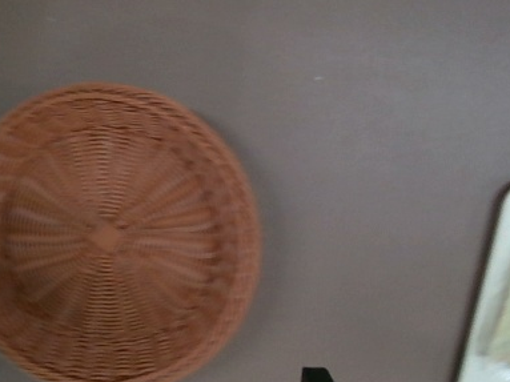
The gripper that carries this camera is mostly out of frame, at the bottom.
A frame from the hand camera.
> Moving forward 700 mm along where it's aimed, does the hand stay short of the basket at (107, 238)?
no
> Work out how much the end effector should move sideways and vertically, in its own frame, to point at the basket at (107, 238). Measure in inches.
The gripper should go 2.7 in to the left and 1.4 in down.
